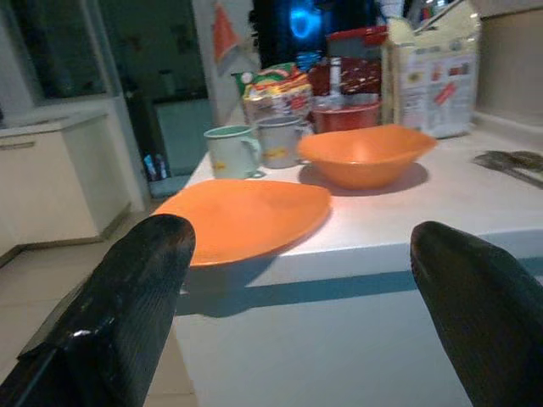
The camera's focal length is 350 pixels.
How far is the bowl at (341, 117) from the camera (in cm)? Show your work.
Real span ≈ 11.4 cm
Opposite edges: (315, 120), (378, 114)
Apparent span = √((378 − 315)² + (120 − 114)²) = 63 px
Distance = focal length × real span ÷ apparent span = 350 × 11.4 ÷ 63 = 63.3 cm
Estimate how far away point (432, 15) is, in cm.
64.1
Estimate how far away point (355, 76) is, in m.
0.687
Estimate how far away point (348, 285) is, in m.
0.378
